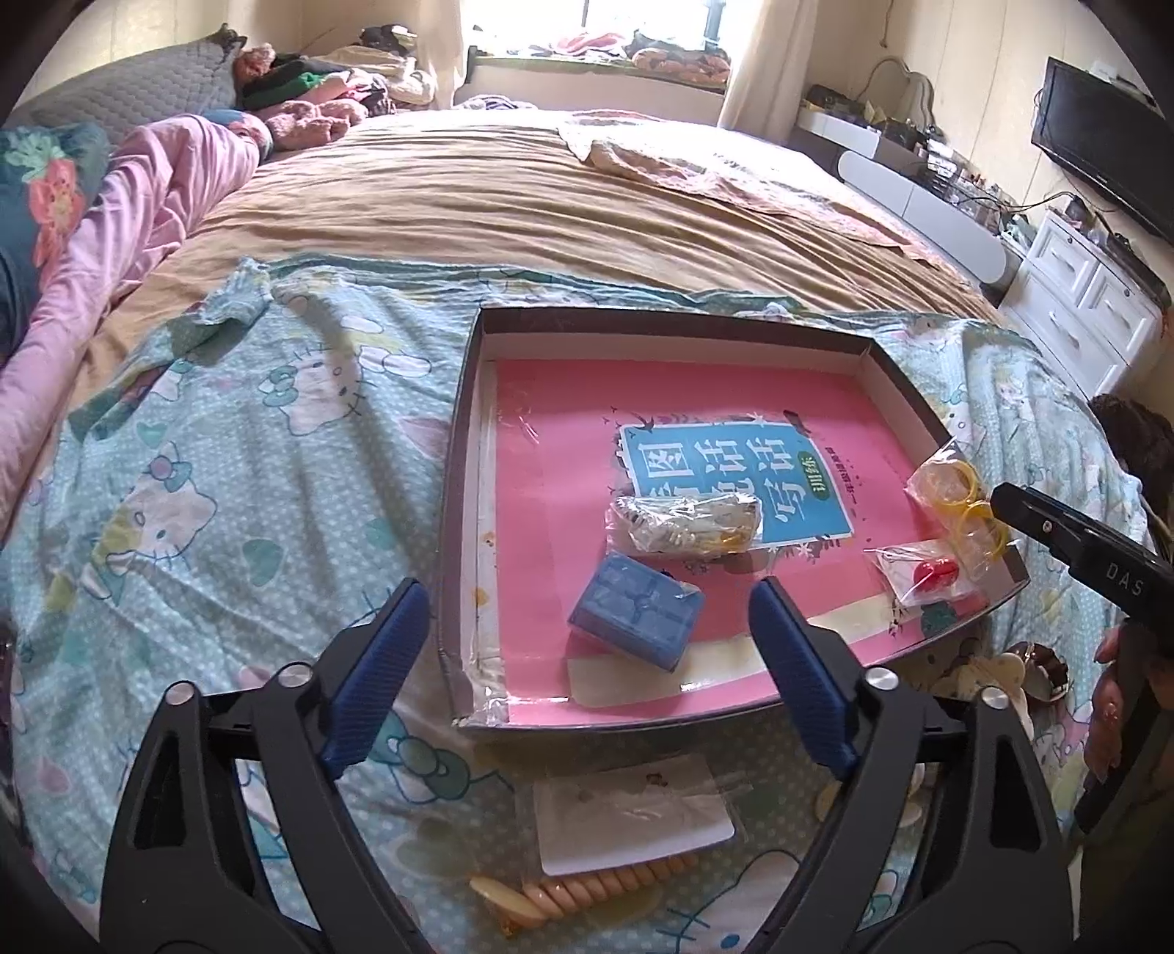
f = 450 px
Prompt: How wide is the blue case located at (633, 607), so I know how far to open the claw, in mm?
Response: Maybe 41 millimetres.

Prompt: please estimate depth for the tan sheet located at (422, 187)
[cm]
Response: That's 51.9 centimetres.

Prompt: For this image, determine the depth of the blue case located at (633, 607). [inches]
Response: It's roughly 6.1 inches from the lens.

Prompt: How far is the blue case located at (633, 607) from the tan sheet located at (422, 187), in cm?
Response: Looks like 62.8 centimetres.

